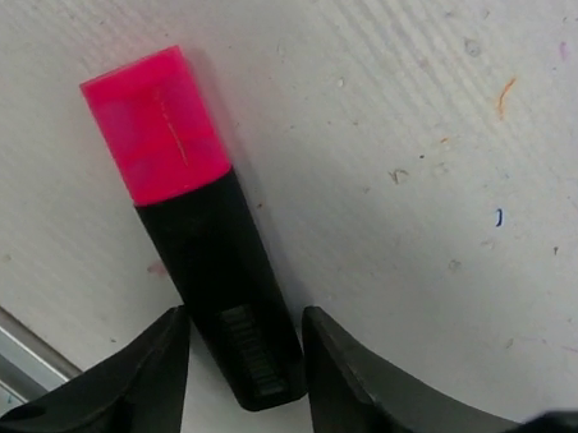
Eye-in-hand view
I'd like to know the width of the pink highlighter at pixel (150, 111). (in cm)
2.5

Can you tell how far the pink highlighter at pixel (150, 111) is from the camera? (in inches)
4.4

